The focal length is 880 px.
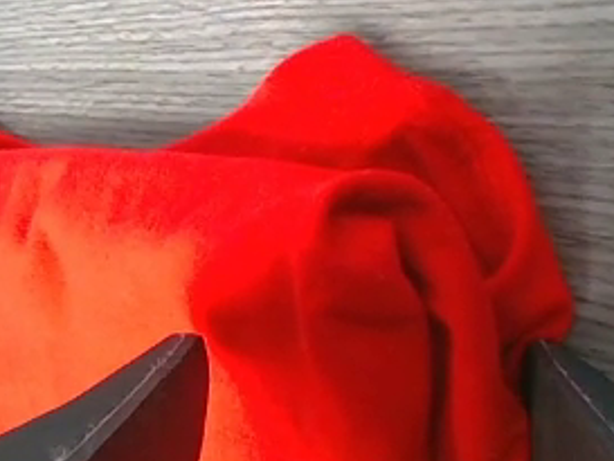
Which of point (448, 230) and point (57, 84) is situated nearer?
point (448, 230)

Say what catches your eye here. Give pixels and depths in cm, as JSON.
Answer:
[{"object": "red t-shirt", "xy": [351, 279], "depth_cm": 13.5}]

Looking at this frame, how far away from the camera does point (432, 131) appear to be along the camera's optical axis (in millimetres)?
143

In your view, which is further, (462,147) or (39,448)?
(462,147)

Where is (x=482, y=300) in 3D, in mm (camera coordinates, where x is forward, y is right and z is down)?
(138, 28, 11)

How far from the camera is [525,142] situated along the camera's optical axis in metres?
0.142

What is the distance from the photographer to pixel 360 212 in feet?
0.458

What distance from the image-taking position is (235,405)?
154mm

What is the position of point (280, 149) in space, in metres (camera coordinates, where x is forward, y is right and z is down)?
(0.161, -0.005, -0.015)

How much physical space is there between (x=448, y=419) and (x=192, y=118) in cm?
9.3

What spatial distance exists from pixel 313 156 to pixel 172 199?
2.8 cm

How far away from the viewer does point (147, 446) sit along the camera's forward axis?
0.113 m

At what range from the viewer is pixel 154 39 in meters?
0.199

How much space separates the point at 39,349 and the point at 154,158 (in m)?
0.062

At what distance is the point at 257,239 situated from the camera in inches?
5.65

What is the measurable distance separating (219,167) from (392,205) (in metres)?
0.037

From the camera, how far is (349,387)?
0.135 m

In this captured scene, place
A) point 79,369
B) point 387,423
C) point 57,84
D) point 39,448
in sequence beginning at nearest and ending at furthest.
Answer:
1. point 39,448
2. point 387,423
3. point 79,369
4. point 57,84
